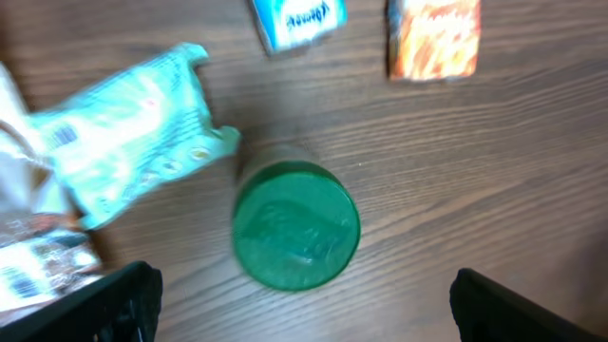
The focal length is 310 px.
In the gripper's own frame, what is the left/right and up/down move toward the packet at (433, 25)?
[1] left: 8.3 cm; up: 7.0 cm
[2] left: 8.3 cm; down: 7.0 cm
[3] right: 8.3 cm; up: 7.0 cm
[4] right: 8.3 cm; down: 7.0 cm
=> [3]
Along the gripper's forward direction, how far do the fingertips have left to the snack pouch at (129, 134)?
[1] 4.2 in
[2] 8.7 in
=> [1]
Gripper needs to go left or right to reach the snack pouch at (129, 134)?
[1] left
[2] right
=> [1]
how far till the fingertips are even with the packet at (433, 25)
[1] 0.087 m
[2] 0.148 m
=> [2]
